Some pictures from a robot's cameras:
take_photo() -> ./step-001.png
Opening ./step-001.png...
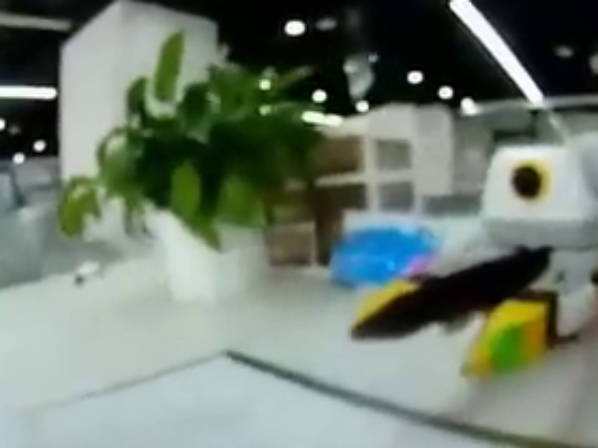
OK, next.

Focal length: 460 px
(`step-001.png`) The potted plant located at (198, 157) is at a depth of 20.5 inches.
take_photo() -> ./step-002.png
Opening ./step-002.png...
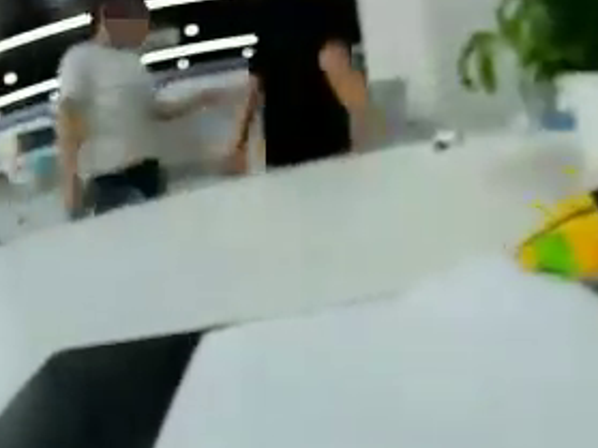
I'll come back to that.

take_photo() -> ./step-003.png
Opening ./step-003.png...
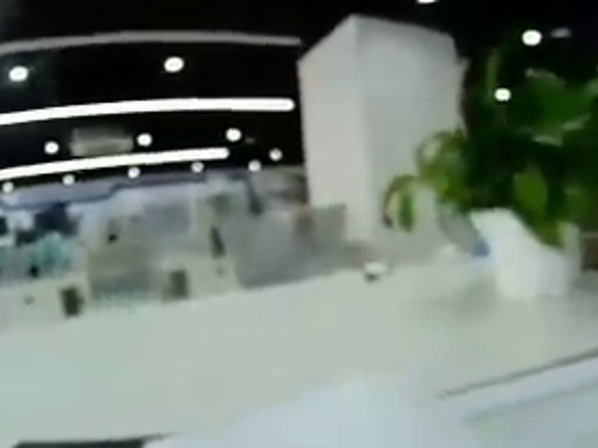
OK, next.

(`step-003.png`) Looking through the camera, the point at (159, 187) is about 206.9 inches away.
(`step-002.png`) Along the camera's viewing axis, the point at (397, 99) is 89.2 inches out.
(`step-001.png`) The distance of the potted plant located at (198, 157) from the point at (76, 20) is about 160.7 inches.
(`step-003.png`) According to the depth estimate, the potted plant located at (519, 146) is 20.0 inches from the camera.
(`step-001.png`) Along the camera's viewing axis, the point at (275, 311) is 19.6 inches out.
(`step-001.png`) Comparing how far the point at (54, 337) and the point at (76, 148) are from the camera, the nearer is the point at (54, 337).
